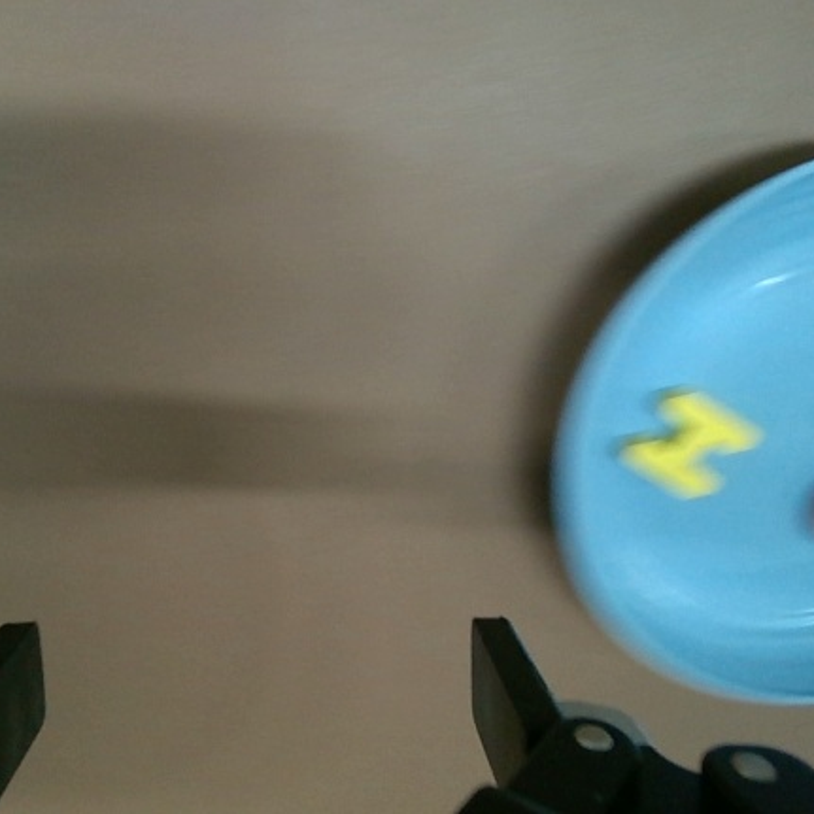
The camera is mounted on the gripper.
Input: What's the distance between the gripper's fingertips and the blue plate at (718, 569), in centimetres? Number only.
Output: 19.3
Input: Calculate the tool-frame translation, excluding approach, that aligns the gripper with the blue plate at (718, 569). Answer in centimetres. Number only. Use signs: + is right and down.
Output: 16.3, 2.8
